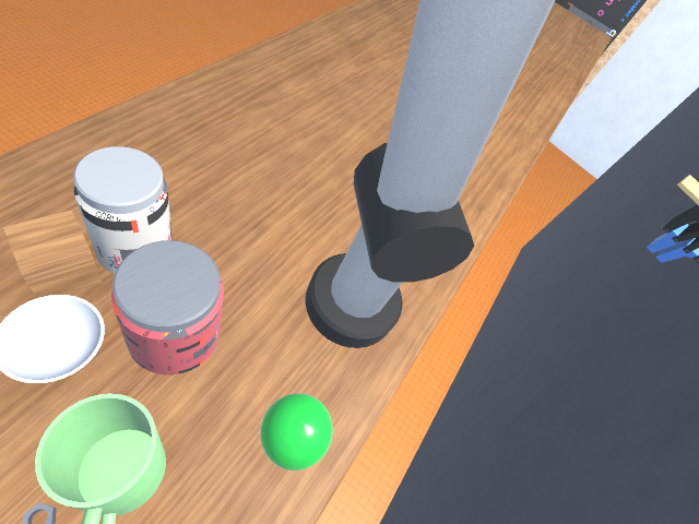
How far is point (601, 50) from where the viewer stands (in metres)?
1.23

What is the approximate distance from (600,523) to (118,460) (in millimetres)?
550

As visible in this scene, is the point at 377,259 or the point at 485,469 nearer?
the point at 377,259

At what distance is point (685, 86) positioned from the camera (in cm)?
204.1

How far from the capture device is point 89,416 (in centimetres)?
31.4

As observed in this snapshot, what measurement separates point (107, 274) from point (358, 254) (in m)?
0.28

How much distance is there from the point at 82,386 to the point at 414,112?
37.8 cm

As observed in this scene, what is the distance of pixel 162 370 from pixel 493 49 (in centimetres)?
37.8

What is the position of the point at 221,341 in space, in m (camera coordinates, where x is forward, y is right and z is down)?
(0.451, -0.137, 0.085)

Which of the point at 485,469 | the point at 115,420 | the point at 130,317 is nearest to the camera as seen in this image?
the point at 130,317

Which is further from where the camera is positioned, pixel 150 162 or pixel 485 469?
pixel 485 469

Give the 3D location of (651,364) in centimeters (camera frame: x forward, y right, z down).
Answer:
(62.9, 45.1, 15.2)

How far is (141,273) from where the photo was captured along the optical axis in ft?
1.13

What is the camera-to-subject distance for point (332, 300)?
0.48 meters

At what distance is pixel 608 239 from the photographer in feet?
3.63

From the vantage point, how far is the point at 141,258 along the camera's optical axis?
35.2cm

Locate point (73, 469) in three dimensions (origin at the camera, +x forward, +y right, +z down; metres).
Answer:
(0.338, -0.221, 0.167)

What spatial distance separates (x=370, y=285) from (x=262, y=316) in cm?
14.0

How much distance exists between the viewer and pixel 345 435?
1.432 feet

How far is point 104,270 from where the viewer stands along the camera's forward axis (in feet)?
1.50

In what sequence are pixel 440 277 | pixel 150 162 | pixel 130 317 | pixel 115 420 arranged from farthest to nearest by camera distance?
pixel 440 277, pixel 150 162, pixel 115 420, pixel 130 317

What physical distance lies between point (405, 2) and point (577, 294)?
83.2 centimetres
